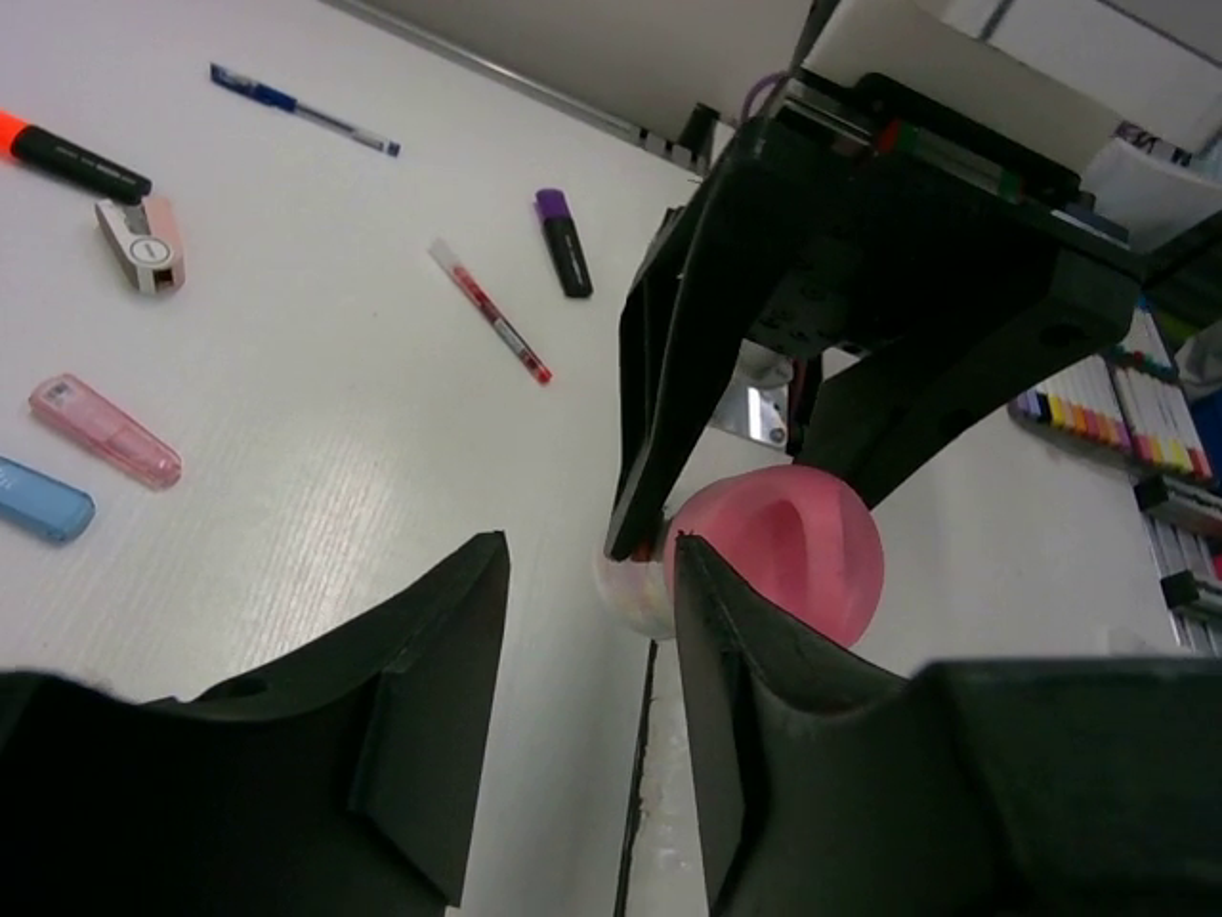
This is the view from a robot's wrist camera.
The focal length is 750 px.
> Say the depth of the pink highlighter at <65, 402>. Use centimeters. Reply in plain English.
Measured from the camera, the pink highlighter at <65, 402> is 40.6 cm away.
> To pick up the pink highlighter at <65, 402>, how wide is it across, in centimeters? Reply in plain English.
The true width of the pink highlighter at <65, 402> is 2.6 cm.
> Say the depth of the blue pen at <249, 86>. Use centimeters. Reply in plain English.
As far as I can tell, the blue pen at <249, 86> is 57.6 cm from the camera.
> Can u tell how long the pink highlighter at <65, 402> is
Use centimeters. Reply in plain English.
The actual length of the pink highlighter at <65, 402> is close to 8.6 cm.
